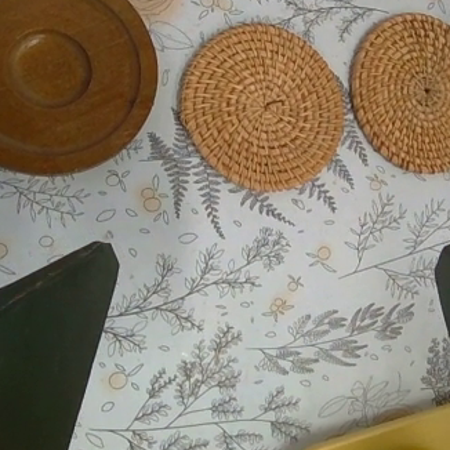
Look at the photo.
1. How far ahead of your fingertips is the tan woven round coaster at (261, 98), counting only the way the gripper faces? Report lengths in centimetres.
15.8 cm.
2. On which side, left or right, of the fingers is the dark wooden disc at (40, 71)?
Left.
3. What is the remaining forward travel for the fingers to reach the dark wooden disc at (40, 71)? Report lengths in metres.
0.137 m.
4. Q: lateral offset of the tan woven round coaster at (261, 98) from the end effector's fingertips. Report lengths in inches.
Left: 0.4 in.
